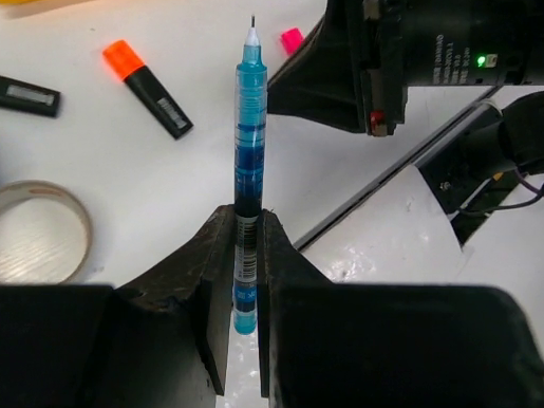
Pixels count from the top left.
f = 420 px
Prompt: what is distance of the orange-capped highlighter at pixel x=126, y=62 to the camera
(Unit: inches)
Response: 15.1 inches

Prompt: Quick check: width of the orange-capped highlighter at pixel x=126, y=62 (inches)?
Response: 1.0 inches

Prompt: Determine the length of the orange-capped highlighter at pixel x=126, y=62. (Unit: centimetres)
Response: 10.5 centimetres

